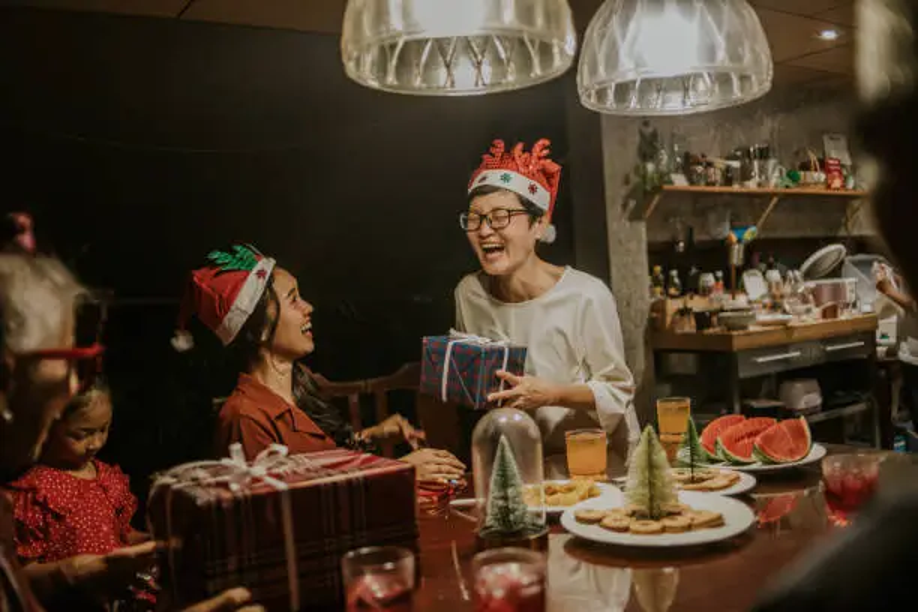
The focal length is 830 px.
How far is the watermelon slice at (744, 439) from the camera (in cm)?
202.3
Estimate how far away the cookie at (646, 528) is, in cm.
143.8
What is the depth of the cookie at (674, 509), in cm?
150.1
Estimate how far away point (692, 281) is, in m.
5.328
